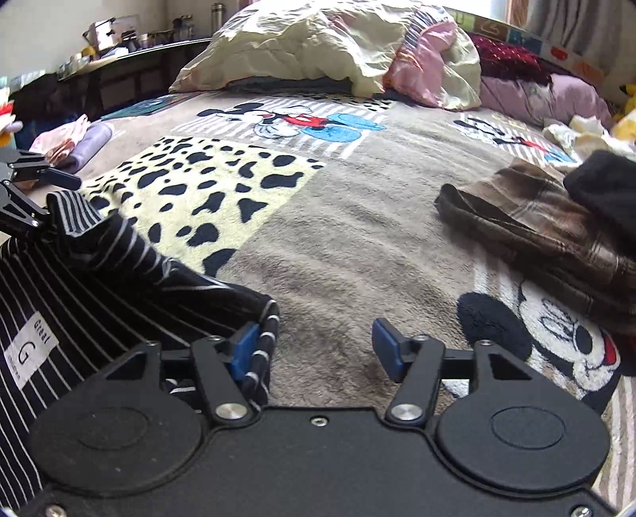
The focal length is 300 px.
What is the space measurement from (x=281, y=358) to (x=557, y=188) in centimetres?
33.3

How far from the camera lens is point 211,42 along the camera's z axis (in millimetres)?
892

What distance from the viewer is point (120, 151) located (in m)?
0.41

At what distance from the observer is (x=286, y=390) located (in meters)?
0.15

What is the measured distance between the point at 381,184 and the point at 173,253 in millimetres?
222

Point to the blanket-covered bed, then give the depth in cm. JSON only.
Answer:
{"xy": [357, 247], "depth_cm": 23.3}

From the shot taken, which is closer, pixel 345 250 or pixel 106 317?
pixel 106 317

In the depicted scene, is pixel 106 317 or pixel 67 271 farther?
pixel 67 271

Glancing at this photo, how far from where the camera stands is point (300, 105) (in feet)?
1.90

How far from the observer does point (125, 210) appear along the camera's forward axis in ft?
0.87

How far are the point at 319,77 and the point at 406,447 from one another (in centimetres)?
82.6

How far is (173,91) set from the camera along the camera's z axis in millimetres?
823

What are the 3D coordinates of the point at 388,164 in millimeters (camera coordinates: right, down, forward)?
(88, -117, 357)

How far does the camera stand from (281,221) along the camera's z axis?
0.26m

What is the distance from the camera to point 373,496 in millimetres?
35

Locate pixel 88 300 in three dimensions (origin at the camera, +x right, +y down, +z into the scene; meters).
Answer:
(-0.171, 0.032, 0.169)

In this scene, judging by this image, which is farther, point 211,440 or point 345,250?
point 345,250

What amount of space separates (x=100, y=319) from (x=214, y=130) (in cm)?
38.5
